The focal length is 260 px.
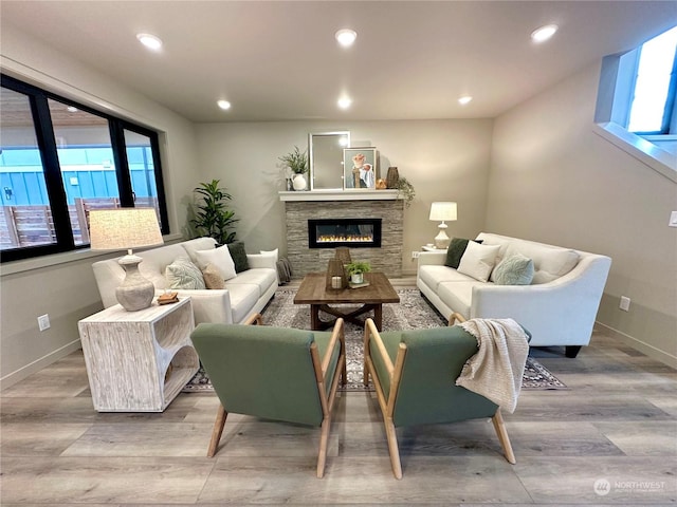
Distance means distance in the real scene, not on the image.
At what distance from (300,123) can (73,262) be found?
3.52 m

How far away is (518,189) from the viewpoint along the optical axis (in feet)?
12.5

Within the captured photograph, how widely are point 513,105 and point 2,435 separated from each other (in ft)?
19.4

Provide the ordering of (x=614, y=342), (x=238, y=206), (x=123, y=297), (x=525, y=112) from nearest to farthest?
(x=123, y=297) → (x=614, y=342) → (x=525, y=112) → (x=238, y=206)

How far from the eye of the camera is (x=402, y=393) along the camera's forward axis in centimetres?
119

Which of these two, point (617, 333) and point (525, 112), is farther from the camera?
point (525, 112)

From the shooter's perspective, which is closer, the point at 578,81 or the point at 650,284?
the point at 650,284

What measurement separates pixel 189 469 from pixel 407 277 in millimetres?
3967

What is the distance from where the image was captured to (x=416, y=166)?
4.56 metres

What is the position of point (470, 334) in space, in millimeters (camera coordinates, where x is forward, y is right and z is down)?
(1050, 522, 321)

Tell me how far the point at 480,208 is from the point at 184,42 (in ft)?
15.2

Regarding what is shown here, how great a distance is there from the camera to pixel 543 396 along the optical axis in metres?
1.78

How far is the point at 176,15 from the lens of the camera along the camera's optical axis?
185cm

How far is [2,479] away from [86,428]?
1.07 ft

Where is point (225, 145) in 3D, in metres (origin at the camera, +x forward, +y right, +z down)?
(4.53, -1.93, -1.85)

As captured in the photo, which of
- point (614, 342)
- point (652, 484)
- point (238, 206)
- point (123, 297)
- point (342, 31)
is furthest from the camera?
point (238, 206)

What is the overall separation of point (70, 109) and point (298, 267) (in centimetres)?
328

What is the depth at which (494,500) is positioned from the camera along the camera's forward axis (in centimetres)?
116

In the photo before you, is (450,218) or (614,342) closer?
(614,342)

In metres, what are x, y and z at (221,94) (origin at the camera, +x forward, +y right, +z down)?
(3.26, -1.44, -1.96)

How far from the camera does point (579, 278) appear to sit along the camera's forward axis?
6.78 ft

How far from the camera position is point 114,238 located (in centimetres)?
160

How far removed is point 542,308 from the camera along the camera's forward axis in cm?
210
